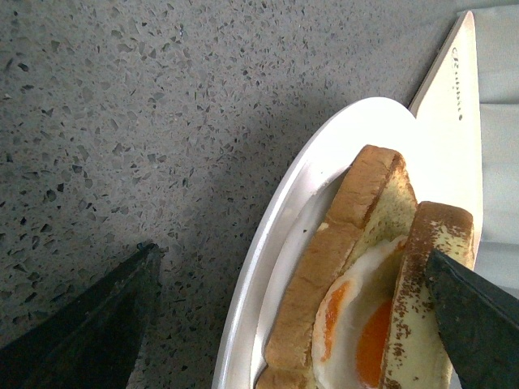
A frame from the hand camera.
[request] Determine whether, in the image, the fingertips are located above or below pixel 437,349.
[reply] above
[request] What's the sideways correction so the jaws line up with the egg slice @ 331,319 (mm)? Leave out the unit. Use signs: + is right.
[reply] +19
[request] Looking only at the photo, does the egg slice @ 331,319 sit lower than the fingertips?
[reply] yes
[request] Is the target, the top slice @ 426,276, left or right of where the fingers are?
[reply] right
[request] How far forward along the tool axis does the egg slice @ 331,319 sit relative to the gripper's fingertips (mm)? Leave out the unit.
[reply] 6
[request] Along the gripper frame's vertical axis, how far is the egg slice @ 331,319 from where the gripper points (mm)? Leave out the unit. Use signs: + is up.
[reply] -32
